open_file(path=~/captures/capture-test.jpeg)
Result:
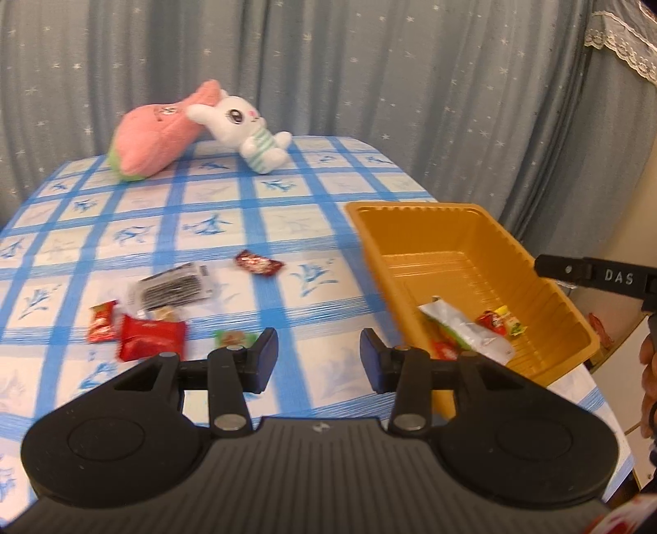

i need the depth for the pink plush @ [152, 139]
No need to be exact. 0.42 metres.
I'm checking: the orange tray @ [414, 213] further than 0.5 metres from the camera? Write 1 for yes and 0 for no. 0
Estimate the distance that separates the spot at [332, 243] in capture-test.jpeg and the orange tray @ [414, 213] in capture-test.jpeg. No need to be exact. 0.11 metres.
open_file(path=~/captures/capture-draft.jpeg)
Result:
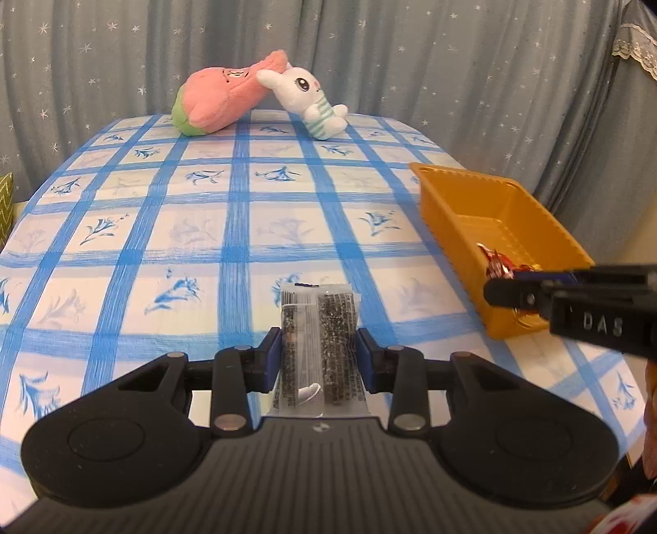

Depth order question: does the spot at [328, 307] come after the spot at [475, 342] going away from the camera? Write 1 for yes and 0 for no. 0
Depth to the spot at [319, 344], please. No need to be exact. 0.14 metres.
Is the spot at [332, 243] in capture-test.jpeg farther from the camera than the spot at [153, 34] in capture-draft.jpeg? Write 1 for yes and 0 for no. 0
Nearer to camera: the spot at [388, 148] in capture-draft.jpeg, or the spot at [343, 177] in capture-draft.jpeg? The spot at [343, 177] in capture-draft.jpeg.
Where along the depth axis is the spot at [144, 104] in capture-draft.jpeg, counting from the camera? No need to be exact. 0.62 metres.
